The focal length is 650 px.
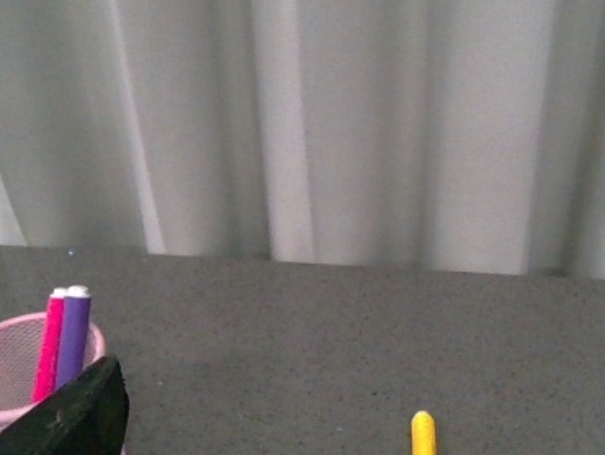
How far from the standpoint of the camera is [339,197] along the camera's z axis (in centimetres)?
62.7

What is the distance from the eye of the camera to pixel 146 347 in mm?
553

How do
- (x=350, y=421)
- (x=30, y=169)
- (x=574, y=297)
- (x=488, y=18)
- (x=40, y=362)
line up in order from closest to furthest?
1. (x=40, y=362)
2. (x=350, y=421)
3. (x=488, y=18)
4. (x=574, y=297)
5. (x=30, y=169)

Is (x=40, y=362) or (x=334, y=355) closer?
(x=40, y=362)

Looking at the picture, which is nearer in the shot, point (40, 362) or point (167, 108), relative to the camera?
point (40, 362)

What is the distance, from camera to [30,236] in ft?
2.310

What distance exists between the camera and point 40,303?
0.611 metres

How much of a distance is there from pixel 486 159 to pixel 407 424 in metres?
0.255

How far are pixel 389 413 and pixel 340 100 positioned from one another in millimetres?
270

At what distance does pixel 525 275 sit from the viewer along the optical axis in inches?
24.42

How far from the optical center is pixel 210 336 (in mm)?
562

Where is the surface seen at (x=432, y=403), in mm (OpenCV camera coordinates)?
(97, 131, 479)

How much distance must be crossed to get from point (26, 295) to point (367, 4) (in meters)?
0.411

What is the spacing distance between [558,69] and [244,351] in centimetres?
35.6

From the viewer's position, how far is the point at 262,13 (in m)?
0.547

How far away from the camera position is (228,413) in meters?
0.480

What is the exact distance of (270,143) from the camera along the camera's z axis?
60.9 cm

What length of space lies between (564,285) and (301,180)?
267mm

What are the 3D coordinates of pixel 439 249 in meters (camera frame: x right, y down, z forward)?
(0.138, 0.022, 0.652)

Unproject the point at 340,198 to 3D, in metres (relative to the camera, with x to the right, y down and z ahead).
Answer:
(0.037, -0.027, 0.629)

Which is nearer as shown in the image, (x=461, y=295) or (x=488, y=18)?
(x=488, y=18)

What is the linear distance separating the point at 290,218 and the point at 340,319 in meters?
0.122

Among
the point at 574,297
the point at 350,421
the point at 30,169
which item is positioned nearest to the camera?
the point at 350,421
